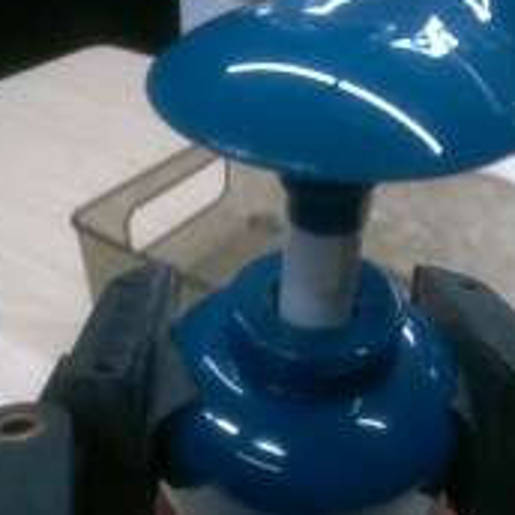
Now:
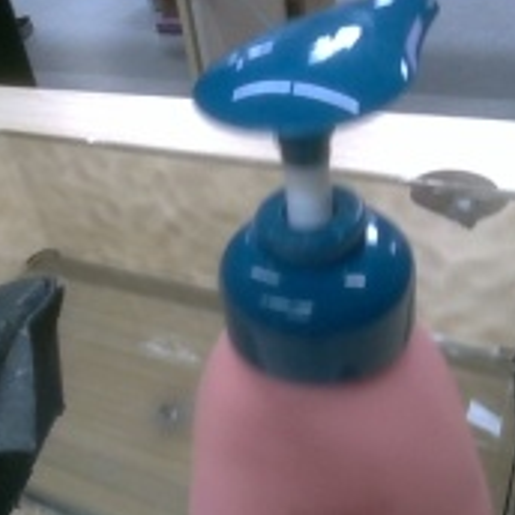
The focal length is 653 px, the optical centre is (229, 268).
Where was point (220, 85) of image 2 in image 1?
moved
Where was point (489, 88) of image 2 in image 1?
out of view
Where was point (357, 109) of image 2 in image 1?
moved
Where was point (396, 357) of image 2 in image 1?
moved
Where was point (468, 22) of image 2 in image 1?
out of view
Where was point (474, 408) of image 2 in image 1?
out of view
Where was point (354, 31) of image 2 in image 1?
moved
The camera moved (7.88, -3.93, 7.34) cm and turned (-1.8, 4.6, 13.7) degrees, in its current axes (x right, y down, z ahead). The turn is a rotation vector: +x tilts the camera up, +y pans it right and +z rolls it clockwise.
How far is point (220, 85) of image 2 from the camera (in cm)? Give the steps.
Match in image 1: it moved, so can't triangulate
Depth by eye: about 9.6 cm
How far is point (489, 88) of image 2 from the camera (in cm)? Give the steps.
Match in image 1: out of view, so can't triangulate
Depth by eye: about 166.9 cm
